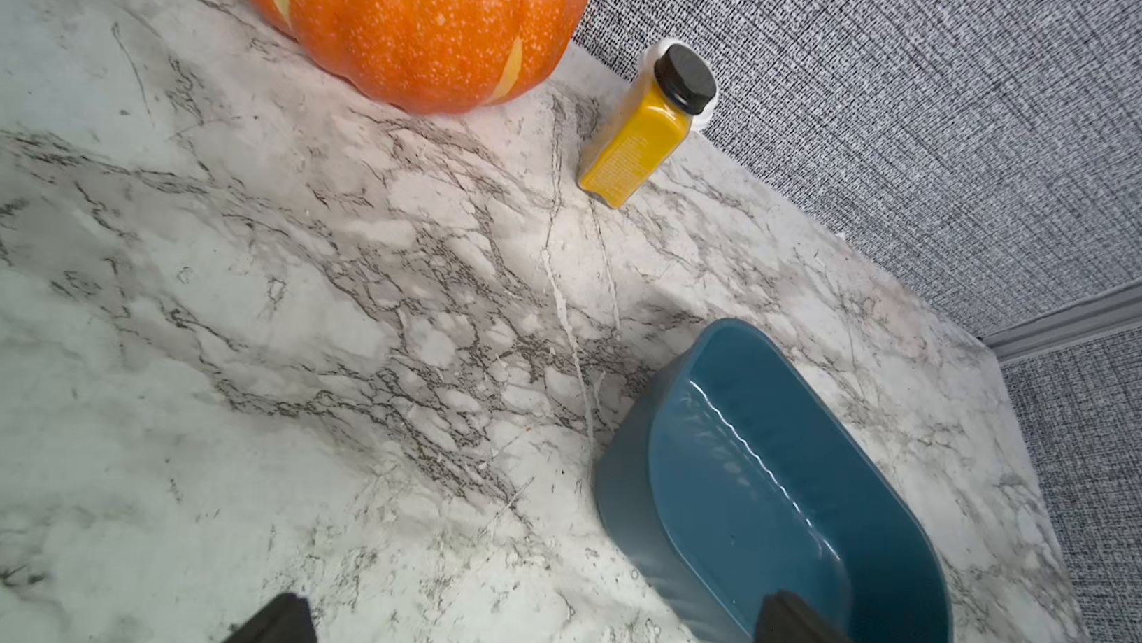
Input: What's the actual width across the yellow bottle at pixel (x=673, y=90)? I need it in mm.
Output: 47 mm
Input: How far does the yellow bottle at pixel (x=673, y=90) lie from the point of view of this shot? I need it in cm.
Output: 29.3 cm
